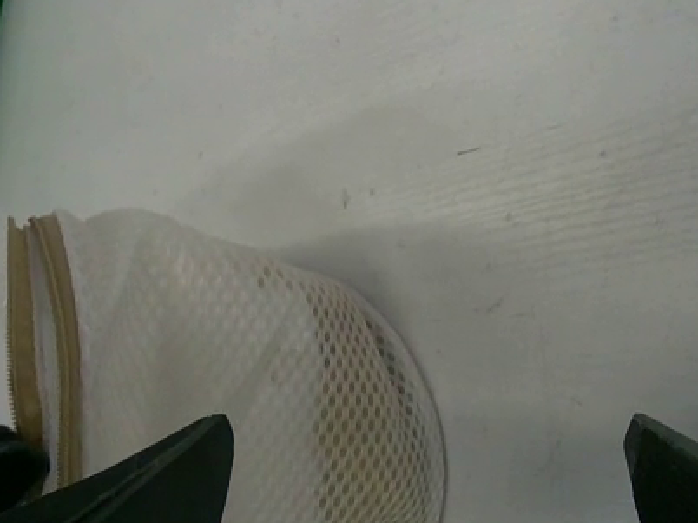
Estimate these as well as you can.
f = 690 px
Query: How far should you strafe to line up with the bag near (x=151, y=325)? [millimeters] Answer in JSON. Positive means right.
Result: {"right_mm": -77}
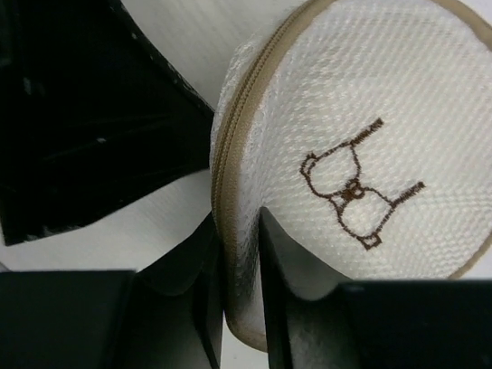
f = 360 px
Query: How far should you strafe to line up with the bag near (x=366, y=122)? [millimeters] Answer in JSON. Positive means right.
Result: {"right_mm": 47}
